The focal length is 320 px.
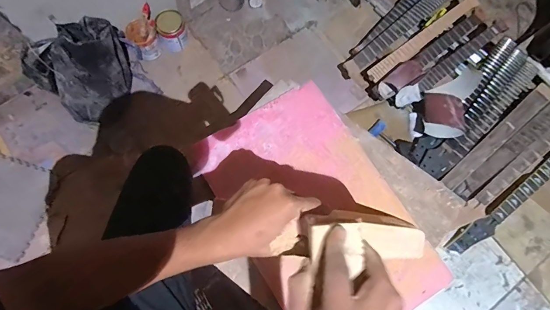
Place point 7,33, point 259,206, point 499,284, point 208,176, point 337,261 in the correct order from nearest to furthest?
point 337,261
point 259,206
point 208,176
point 499,284
point 7,33

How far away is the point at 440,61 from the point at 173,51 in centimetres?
99.2

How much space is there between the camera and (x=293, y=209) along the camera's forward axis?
14.35 inches

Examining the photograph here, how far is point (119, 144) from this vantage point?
3.801 ft

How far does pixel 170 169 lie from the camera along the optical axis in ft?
2.25

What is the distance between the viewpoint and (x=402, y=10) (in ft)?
4.24

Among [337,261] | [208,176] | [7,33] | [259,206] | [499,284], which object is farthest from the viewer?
[7,33]

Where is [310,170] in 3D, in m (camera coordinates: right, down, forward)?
(0.078, 0.036, 0.719)

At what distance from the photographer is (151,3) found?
46.81 inches

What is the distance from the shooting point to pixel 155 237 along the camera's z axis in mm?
380

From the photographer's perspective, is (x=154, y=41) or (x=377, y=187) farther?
(x=154, y=41)

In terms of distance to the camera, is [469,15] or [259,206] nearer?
[259,206]

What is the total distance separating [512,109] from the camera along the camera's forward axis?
1.15 m

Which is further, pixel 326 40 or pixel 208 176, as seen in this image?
pixel 326 40

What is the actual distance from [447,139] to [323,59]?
53.1cm

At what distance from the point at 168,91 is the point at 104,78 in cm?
23.3

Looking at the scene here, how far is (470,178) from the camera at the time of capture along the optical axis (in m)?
1.07

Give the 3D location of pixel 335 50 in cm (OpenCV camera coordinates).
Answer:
(23.7, -41.2, 129.2)

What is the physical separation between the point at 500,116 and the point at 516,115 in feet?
0.17

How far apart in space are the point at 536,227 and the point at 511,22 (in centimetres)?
86.1

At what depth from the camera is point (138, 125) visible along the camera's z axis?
115.4 centimetres

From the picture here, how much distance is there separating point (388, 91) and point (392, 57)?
15.9cm

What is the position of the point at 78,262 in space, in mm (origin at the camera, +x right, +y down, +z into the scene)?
(-227, 124, 363)
